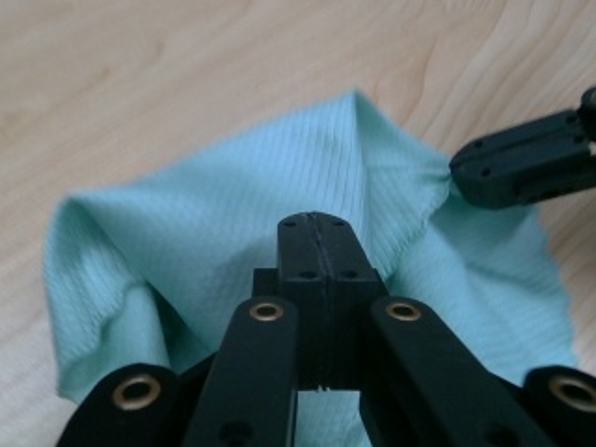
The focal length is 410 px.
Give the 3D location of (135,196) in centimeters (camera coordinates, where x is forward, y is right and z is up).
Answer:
(11.3, -4.7, 0.8)

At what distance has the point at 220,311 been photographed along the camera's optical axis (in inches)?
4.11

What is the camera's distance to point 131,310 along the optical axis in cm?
12.0

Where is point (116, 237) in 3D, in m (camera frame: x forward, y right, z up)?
(0.113, -0.052, -0.004)

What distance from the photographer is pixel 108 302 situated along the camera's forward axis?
0.121 m

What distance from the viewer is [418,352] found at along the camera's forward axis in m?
0.061

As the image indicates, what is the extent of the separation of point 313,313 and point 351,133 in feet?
0.254

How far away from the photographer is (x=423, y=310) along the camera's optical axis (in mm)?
73

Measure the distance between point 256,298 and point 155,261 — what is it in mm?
45

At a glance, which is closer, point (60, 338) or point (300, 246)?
point (300, 246)

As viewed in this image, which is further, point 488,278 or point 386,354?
point 488,278

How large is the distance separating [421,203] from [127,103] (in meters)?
0.145

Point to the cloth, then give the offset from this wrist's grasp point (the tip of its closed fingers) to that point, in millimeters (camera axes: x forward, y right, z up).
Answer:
[248,231], offset (-4, -15, 5)

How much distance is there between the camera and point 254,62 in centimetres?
21.8

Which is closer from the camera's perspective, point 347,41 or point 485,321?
point 485,321

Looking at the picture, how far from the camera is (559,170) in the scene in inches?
5.20

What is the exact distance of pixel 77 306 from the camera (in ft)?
0.384

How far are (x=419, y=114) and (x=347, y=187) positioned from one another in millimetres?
109
